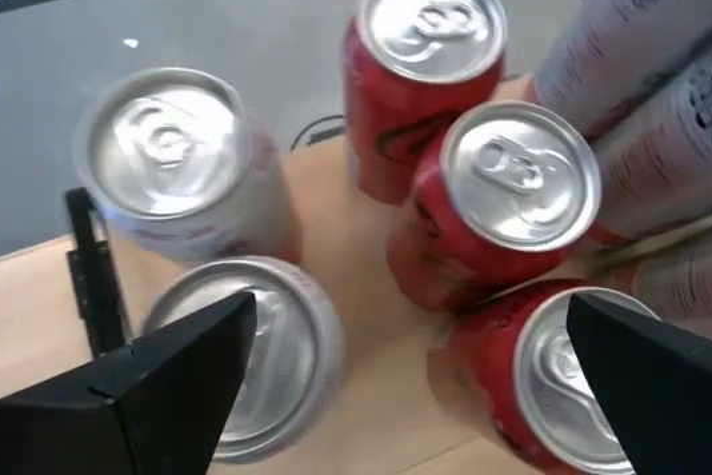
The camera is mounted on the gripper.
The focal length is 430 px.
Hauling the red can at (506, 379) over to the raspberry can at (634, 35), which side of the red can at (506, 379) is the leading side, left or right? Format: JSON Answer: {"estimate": "right"}
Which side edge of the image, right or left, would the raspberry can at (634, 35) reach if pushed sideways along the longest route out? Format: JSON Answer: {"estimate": "left"}
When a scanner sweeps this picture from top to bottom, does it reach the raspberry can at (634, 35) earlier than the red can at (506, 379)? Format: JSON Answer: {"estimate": "yes"}
